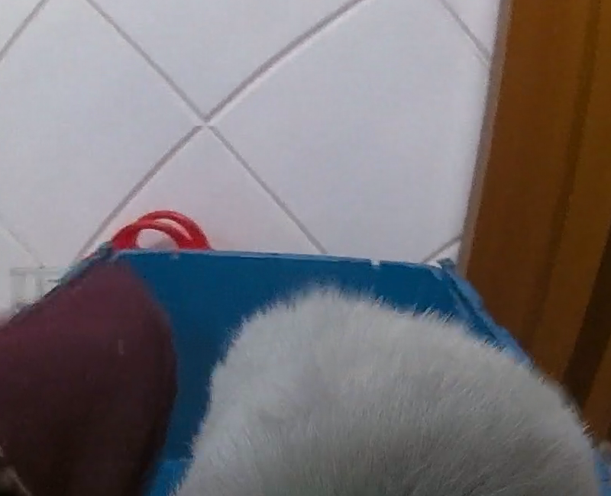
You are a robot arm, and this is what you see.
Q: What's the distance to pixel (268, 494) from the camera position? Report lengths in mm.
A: Maybe 61 mm.
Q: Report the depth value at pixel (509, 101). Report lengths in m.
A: 0.62 m.
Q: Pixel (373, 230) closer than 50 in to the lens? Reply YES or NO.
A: YES
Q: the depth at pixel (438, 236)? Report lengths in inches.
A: The depth is 30 in.
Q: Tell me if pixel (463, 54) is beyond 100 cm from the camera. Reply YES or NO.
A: NO
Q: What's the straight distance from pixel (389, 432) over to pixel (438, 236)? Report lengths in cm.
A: Estimated: 74 cm.
